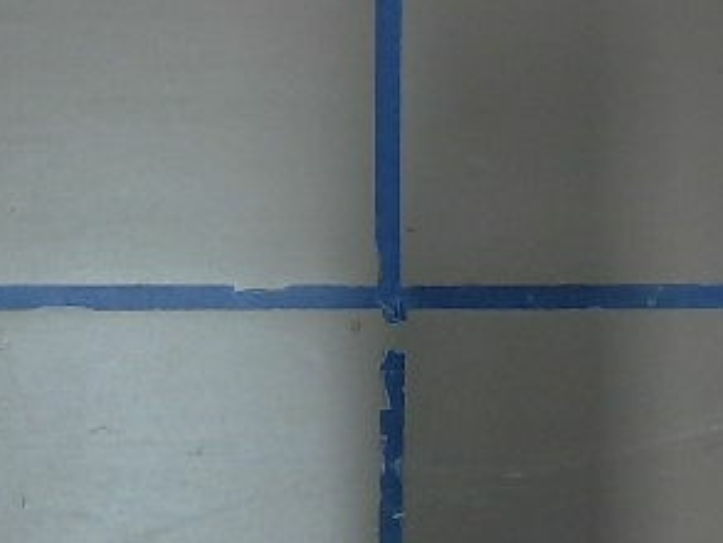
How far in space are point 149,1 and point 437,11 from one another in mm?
112

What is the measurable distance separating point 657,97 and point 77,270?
0.24 m

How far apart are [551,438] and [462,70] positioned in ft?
0.50

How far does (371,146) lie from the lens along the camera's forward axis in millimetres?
448

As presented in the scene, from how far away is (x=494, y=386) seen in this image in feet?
1.53

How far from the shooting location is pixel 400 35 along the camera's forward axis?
441 mm

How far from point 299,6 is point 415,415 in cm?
17.0

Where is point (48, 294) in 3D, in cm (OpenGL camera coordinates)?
(-12.6, -0.9, -45.5)

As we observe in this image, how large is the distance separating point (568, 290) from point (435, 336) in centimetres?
5.6

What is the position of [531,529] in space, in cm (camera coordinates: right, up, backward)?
(6.9, -10.5, -47.8)

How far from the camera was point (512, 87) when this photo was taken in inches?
17.54

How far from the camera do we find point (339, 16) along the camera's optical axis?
43.9 cm

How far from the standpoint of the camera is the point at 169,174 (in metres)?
0.45

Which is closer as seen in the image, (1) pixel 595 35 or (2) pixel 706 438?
(1) pixel 595 35

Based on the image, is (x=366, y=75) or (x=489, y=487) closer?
(x=366, y=75)

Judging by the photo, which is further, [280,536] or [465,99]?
[280,536]

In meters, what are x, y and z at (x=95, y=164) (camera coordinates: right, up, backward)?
(-0.105, 0.042, -0.446)

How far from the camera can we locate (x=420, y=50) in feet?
1.45

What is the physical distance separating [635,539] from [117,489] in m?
0.21

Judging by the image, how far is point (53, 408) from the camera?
0.46 meters

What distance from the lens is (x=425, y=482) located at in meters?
0.47
